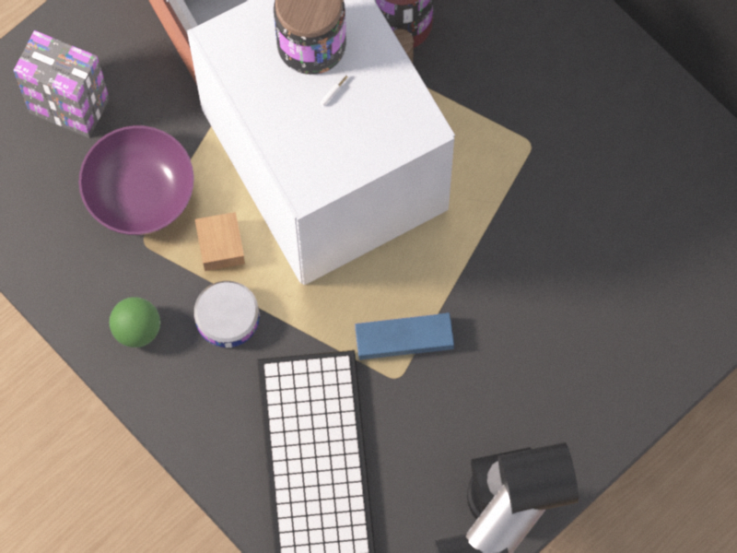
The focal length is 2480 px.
distance from pixel column 312, row 366 to the can near column 227, row 313 is roughly thirteen centimetres
The plug near column 333, row 92 sits three hundred ten centimetres from the camera.
Between the ball near column 134, row 322 and the block near column 219, row 241, the distance is sixteen centimetres.
The distance separating the plug near column 333, row 92 and pixel column 97, row 142 is roughly forty centimetres.
In this image, the depth of the ball near column 134, row 322 is roughly three hundred twenty-four centimetres.
Measured from the camera, the block near column 219, row 241 is three hundred thirty centimetres away.
The can near column 227, row 313 has a depth from the camera of three hundred twenty-seven centimetres.
The range from the camera to pixel column 298, row 109 is three hundred ten centimetres.
